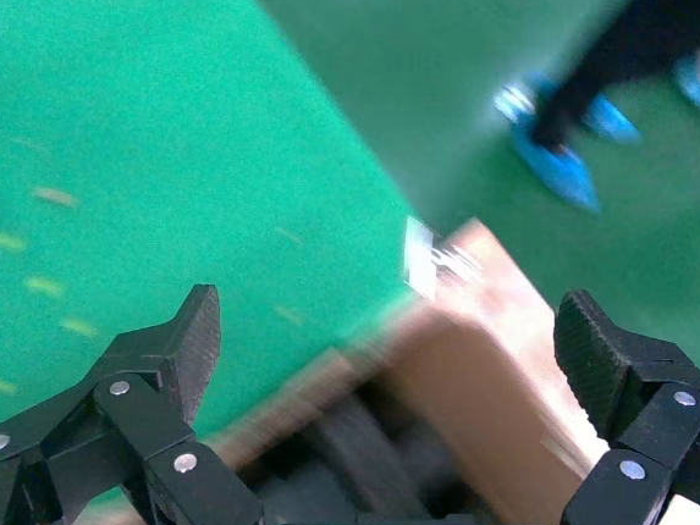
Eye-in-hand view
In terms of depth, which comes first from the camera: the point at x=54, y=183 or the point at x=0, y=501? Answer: point at x=0, y=501
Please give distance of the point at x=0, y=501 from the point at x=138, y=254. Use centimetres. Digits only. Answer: 50.0
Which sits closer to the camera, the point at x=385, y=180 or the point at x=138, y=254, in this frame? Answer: point at x=138, y=254
